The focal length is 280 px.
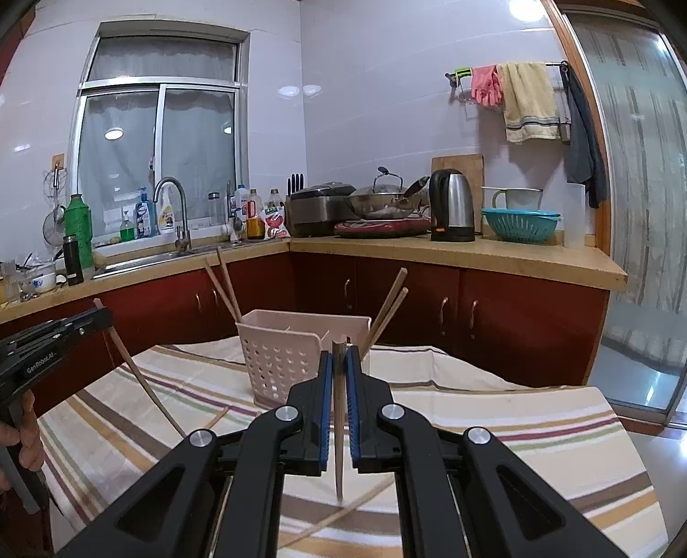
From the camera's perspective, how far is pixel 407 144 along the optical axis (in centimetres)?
125.6

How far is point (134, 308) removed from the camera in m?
0.70

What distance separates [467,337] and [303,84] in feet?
6.48

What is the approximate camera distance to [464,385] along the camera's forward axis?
1.444 ft

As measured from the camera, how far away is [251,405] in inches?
15.75

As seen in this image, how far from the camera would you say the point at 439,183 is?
0.76 meters

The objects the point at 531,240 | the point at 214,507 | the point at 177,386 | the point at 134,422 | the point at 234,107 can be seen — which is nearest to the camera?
the point at 214,507

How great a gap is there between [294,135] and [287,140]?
3.05 inches

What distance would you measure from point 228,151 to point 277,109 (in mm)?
436

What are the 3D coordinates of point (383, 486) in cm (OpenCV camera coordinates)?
(4.6, 23.0, 24.4)

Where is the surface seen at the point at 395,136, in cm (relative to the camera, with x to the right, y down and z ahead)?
(27.1, -74.1, 129.5)

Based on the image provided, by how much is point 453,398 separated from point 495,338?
0.30 metres

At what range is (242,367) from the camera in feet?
1.71

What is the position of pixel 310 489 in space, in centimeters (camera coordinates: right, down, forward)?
(-3.7, 23.6, 24.4)

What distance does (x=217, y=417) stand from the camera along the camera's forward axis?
36.3 centimetres

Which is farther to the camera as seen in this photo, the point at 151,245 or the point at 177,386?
the point at 151,245

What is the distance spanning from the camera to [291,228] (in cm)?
136.7

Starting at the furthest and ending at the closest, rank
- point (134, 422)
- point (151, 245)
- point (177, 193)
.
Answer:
point (177, 193) → point (151, 245) → point (134, 422)

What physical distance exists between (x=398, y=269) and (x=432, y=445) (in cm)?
72.8

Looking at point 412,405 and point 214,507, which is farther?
point 412,405

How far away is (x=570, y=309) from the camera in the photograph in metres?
0.45

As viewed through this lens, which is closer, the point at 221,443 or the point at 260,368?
the point at 221,443

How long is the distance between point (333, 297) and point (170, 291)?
22.81 inches
